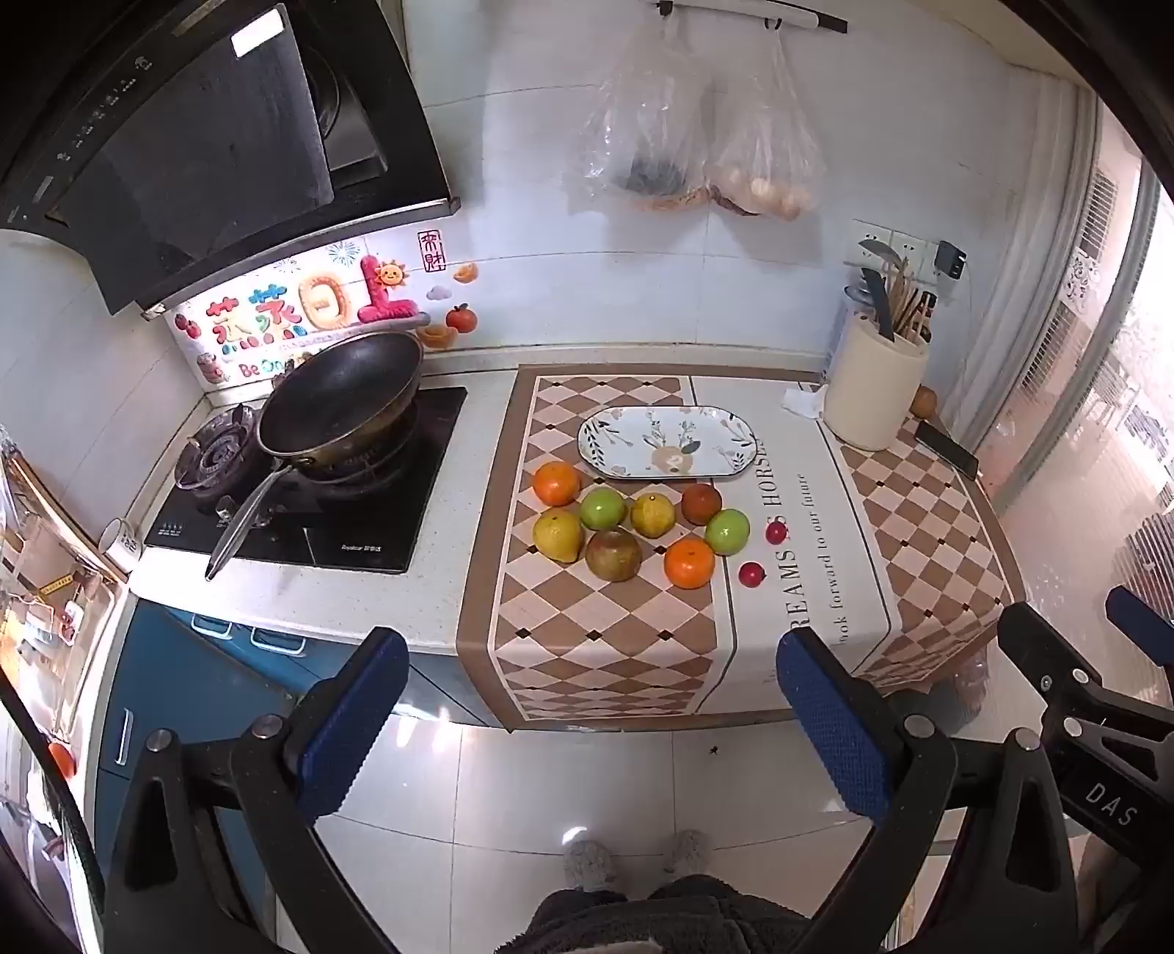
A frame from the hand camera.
the black pan vs the brown pear closest - the brown pear
far object the checked cloth vs the phone - the phone
camera range to the cream utensil holder - 58.4 cm
the oval flowered plate span - 27.7 cm
